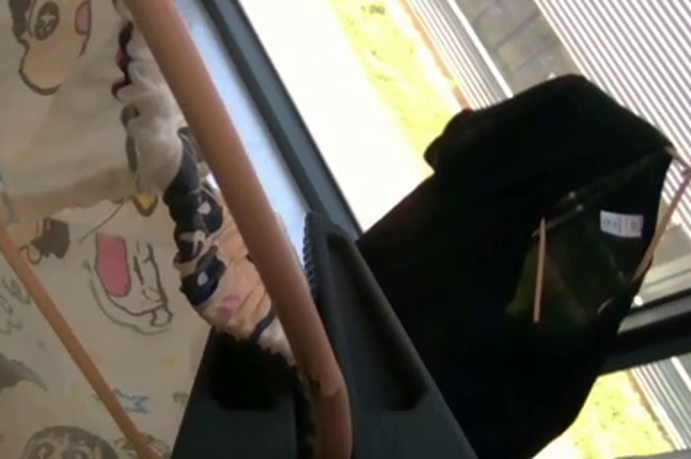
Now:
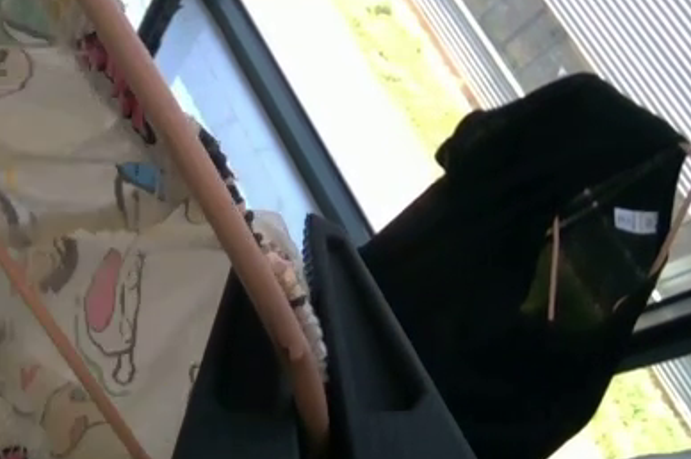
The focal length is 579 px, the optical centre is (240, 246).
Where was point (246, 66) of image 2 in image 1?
[238, 61]
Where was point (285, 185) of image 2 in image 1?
[278, 186]
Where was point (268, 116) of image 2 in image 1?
[258, 111]
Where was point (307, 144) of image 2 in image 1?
[297, 141]
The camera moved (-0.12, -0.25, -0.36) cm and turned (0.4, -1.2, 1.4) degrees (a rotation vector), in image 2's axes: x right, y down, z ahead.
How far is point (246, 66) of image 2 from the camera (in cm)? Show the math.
Match in image 1: (238, 61)
Lens distortion: small
With the camera's turn undone = (238, 61) rotated by (-0.4, 1.2, -1.4) degrees = (246, 65)
Disparity in y = 65 - 66 = -1 px, too small to triangulate
Depth by eye: about 149.7 cm
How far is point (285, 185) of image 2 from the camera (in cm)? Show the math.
Match in image 1: (278, 186)
Lens distortion: small
With the camera's turn undone = (278, 186) rotated by (-0.4, 1.2, -1.4) degrees = (289, 189)
Disparity in x = 289 - 285 = 4 px, too small to triangulate
Depth by eye: about 142.8 cm
